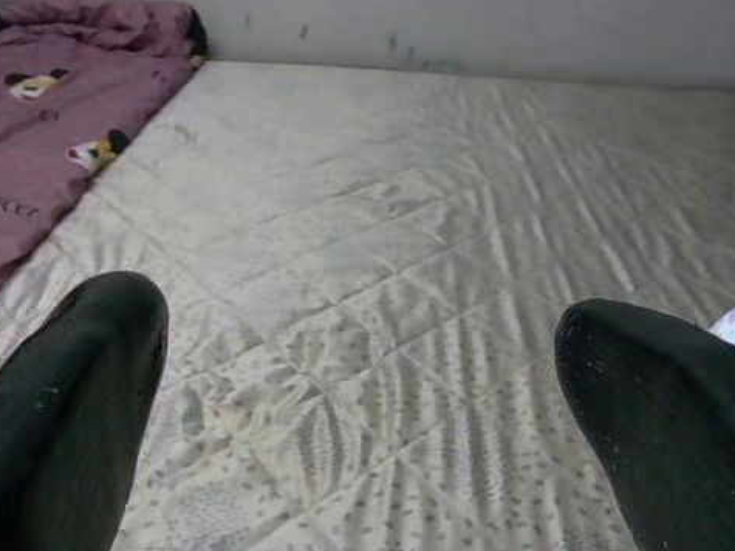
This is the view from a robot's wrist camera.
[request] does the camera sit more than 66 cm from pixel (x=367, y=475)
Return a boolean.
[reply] False
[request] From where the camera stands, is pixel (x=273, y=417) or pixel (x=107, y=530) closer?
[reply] pixel (x=107, y=530)
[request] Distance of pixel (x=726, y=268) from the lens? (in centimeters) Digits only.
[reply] 81.0
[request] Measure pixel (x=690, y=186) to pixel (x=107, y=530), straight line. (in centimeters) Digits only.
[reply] 104.9
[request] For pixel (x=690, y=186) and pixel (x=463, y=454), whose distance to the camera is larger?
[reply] pixel (x=690, y=186)
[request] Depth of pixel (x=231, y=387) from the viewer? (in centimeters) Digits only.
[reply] 59.1
